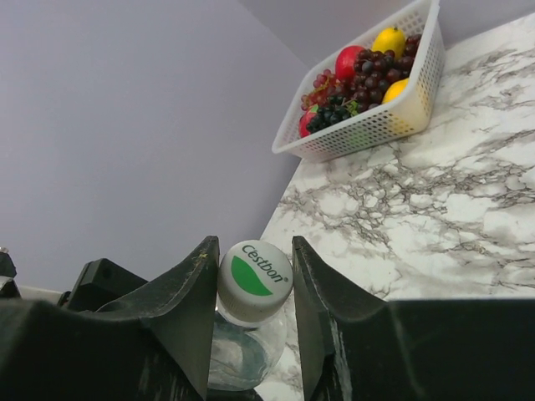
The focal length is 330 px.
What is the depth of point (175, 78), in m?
0.707
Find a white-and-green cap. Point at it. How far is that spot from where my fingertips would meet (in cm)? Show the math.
Where the fingertips would meet: pixel (256, 245), depth ≈ 14.9 cm
White-and-green cap: pixel (255, 280), depth ≈ 13.3 cm
Ahead = object depth − fingertip depth = 13.3 − 14.9 = -1.6 cm
Right of the fingertips ≈ 0.0 cm
Down from the fingertips ≈ 1.2 cm
Straight-line distance = √(ahead² + right² + down²) = √((-1.6)² + 0.0² + 1.2²) = 2.0 cm
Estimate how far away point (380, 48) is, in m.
0.609
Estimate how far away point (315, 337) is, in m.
0.075
